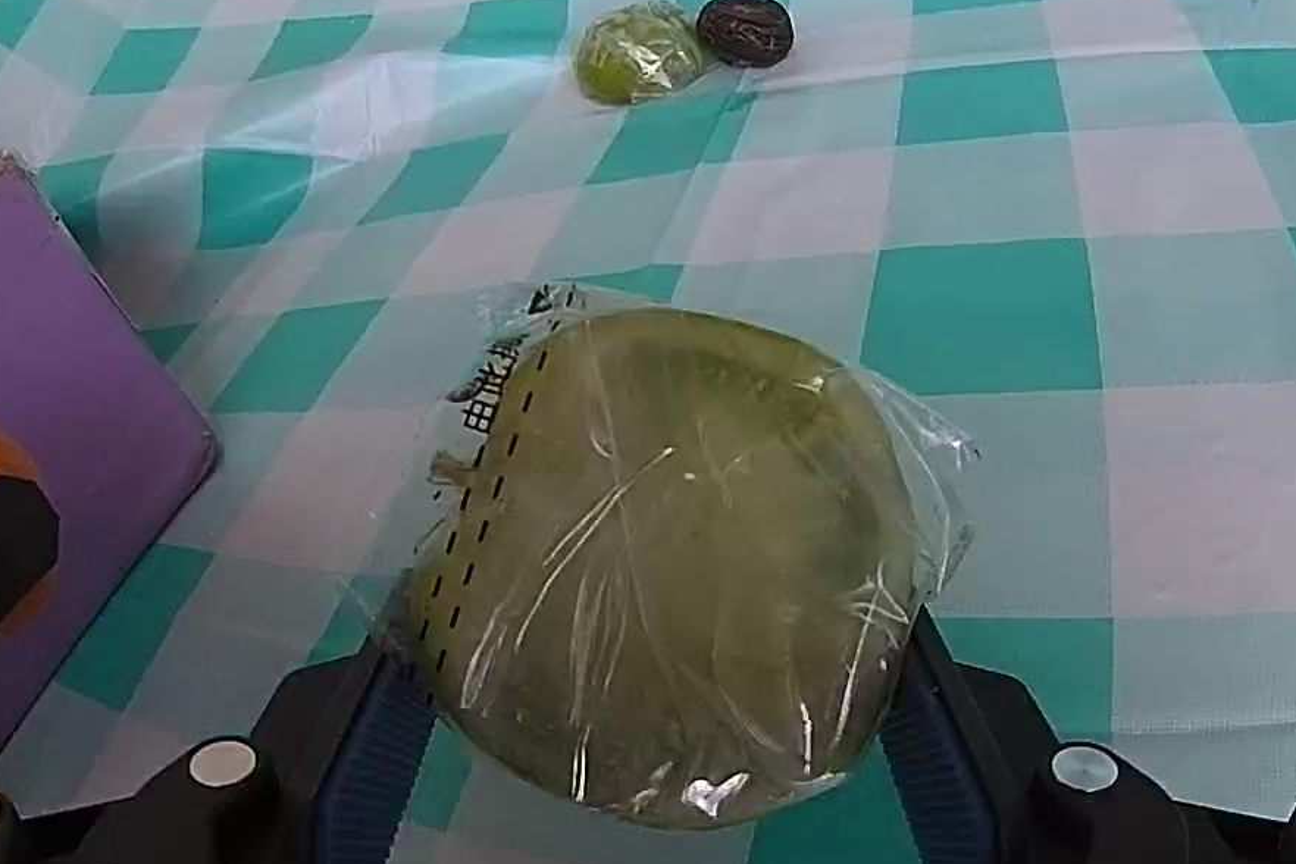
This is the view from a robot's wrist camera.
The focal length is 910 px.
Side to side, the width of the slippery plastic-wrapped green fruit at pixel <660, 601> is about 54 mm.
Judging by eye, the slippery plastic-wrapped green fruit at pixel <660, 601> is 96 mm from the camera.
